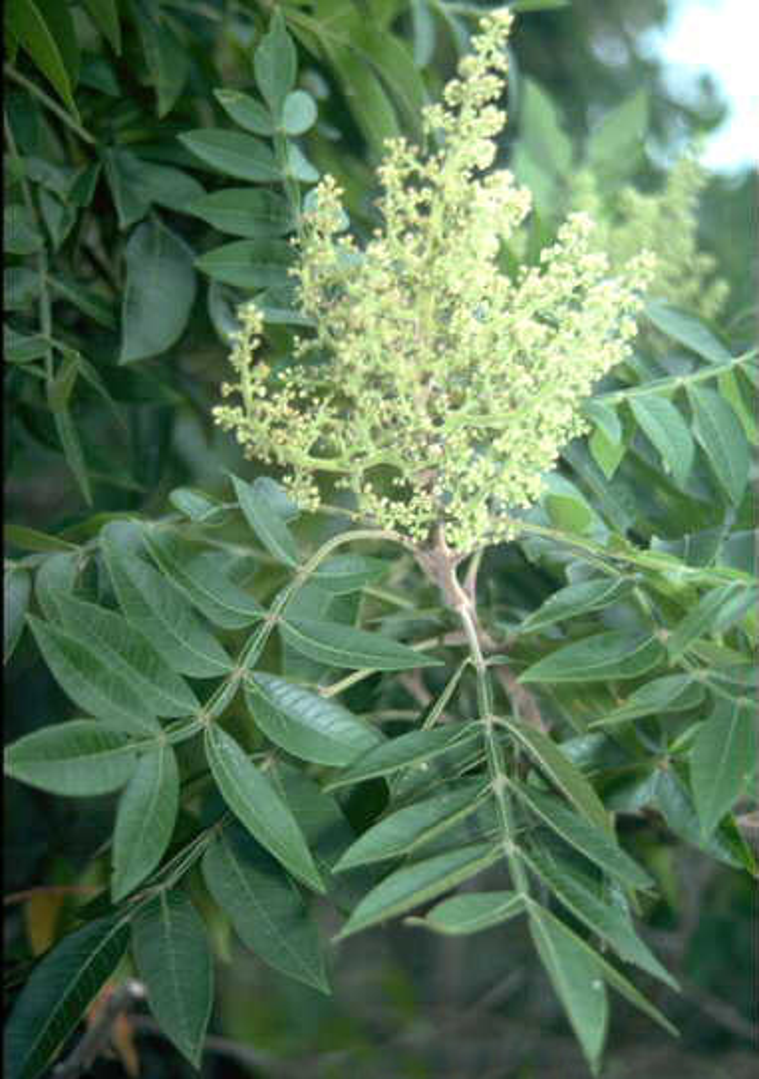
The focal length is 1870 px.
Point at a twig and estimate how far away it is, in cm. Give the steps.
Position in the image: (100, 1032)
Opposite edges: (64, 1078), (138, 982)
Size in the image = √((138 − 64)² + (1078 − 982)²) = 121 px
Actual size ≈ 4.4 cm
Depth = focal length × actual size / size in the image = 1870 × 4.4 / 121 = 68.0 cm
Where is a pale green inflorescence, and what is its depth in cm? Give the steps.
Position in the image: (438, 336)
Opposite edges: (370, 519), (509, 18)
Size in the image = √((509 − 370)² + (519 − 18)²) = 520 px
Actual size ≈ 15.1 cm
Depth = focal length × actual size / size in the image = 1870 × 15.1 / 520 = 54.3 cm
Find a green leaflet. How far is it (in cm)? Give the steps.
Position in the image: (175, 968)
Opposite edges: (161, 893), (195, 1066)
Size in the image = √((195 − 161)² + (1066 − 893)²) = 176 px
Actual size ≈ 4.8 cm
Depth = focal length × actual size / size in the image = 1870 × 4.8 / 176 = 51.0 cm
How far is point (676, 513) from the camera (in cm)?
63.5
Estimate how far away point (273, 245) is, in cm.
60.2
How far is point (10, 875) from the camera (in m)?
0.865
